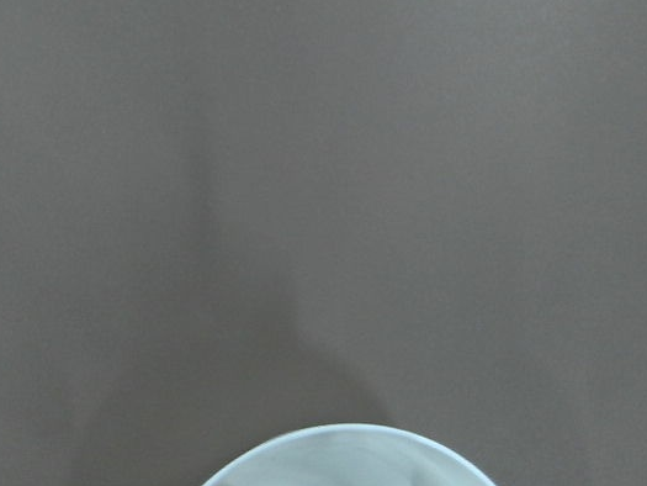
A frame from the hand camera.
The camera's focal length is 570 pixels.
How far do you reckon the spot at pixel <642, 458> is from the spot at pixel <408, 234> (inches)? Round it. I get 5 inches.
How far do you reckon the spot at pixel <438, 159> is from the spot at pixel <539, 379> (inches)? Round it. I get 4 inches.
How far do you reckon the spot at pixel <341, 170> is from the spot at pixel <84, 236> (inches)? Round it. I get 4 inches.
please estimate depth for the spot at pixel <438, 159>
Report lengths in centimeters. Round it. About 22 centimeters.
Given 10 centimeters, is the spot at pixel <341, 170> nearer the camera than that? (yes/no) no
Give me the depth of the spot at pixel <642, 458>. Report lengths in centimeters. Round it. Depth: 22 centimeters.
